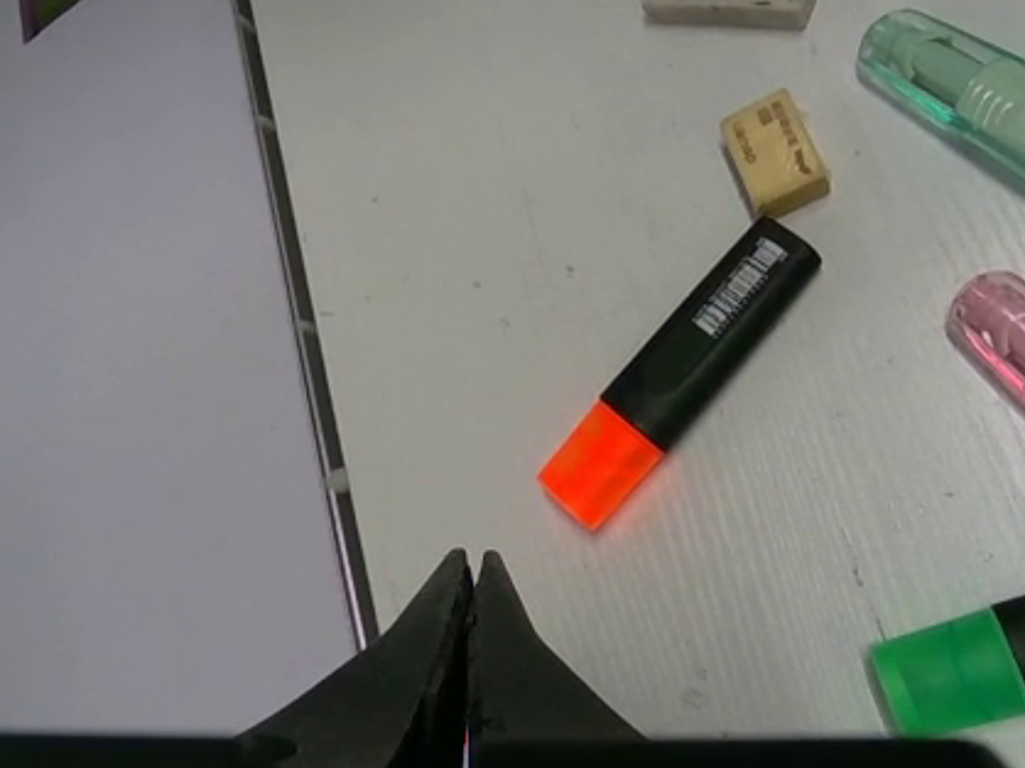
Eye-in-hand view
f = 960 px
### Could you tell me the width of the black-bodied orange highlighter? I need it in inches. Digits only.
1.0

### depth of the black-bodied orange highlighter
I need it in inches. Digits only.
11.1

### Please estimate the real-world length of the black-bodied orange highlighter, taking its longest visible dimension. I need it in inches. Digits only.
4.1

